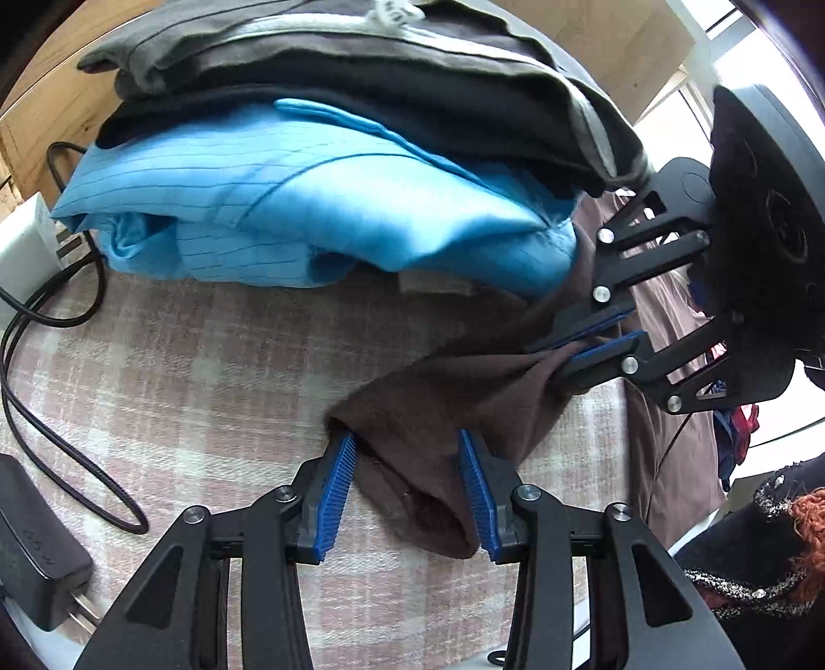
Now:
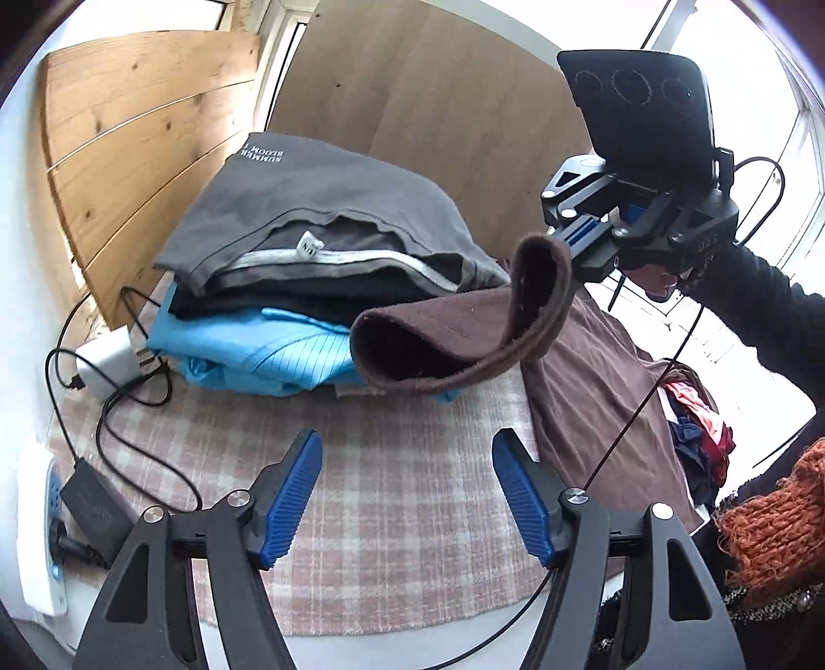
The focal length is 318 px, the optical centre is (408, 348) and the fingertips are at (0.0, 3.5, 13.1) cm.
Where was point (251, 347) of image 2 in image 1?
[241, 165]
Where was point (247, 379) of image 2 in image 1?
[226, 247]
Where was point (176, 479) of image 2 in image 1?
[107, 460]
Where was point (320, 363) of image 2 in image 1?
[427, 212]
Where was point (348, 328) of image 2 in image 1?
[465, 167]
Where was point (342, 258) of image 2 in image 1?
[453, 46]
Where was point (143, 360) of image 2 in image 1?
[63, 246]
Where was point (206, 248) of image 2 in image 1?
[178, 16]
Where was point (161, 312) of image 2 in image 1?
[89, 153]
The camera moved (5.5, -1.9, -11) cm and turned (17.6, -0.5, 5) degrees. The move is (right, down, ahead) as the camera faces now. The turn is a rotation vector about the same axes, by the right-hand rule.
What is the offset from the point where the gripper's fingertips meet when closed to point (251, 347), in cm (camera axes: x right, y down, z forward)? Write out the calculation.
Match in image 1: (241, 165)
Lens distortion: too large to triangulate
Estimated depth ≈ 17.8 cm
Right of the camera ≈ -9.6 cm
Down from the camera ≈ -0.1 cm
From the fingertips = (right, down, depth) - fingertips = (-9.6, -0.1, 17.8) - (0.0, 3.5, 13.1) = (-9.6, -3.6, 4.7) cm
Between the fingers? no
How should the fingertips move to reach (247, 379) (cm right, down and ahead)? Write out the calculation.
Match in image 1: (226, 247)
Lens distortion: too large to triangulate
Estimated depth ≈ 18.9 cm
Right of the camera ≈ -10.6 cm
Down from the camera ≈ 2.1 cm
From the fingertips = (right, down, depth) - fingertips = (-10.6, 2.1, 18.9) - (0.0, 3.5, 13.1) = (-10.6, -1.4, 5.8) cm
Between the fingers? no
